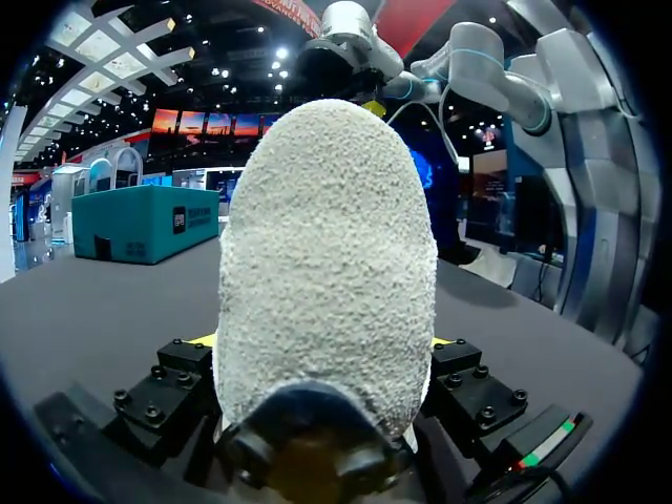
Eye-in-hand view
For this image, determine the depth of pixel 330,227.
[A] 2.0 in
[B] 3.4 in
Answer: [A]
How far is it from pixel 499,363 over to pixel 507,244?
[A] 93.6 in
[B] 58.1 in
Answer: [A]
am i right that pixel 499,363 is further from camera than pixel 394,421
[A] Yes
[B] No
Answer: [A]
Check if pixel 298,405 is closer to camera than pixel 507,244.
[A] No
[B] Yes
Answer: [B]
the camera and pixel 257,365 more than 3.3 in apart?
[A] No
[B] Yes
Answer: [A]
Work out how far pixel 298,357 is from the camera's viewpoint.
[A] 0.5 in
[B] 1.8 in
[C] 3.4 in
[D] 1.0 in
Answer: [B]
